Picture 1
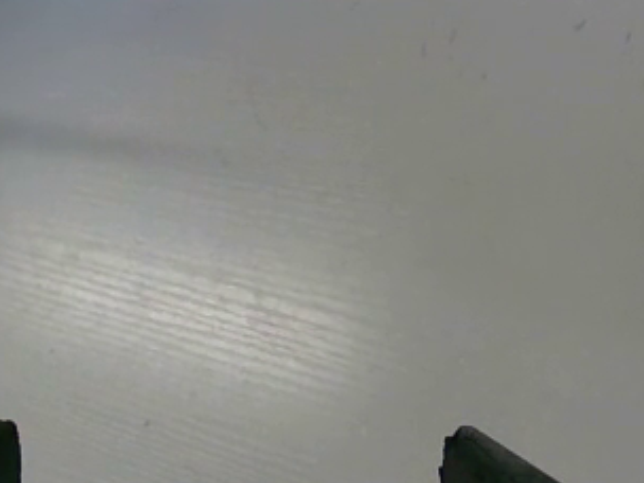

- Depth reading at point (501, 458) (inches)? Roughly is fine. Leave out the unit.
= 5
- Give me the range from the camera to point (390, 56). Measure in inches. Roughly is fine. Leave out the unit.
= 15
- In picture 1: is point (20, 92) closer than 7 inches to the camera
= No
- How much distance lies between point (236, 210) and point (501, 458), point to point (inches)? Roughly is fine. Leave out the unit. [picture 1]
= 11
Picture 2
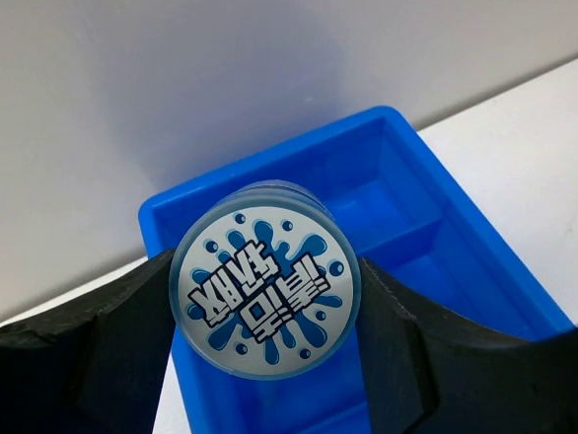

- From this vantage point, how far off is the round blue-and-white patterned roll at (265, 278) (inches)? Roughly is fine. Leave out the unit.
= 5
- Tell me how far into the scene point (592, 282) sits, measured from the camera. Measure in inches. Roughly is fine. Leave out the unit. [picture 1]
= 13
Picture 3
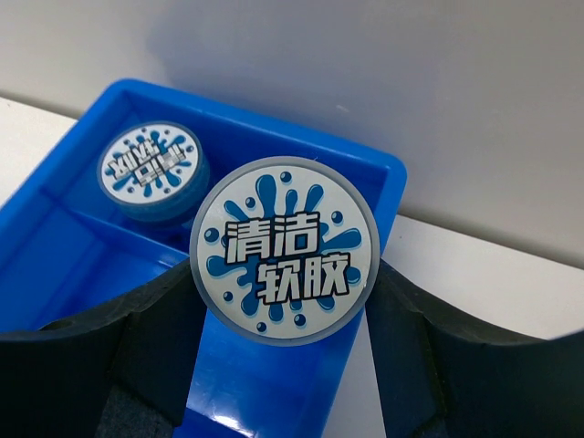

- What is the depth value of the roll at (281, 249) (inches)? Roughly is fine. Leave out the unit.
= 4
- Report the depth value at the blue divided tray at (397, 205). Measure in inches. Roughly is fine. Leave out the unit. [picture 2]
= 12
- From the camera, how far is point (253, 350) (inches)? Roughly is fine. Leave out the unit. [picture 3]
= 9
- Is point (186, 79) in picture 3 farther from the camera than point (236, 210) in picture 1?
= No
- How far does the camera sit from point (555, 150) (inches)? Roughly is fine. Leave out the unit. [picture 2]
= 14
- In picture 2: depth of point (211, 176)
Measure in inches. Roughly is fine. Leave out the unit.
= 11
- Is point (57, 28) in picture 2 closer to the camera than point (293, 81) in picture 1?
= Yes
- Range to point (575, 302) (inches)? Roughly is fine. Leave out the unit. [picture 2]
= 11
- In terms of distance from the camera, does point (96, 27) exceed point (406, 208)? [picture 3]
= No
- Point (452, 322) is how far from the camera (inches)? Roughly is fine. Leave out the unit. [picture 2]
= 3
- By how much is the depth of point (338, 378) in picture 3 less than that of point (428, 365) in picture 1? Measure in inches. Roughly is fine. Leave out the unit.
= 8
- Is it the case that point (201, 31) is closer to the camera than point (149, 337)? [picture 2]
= No
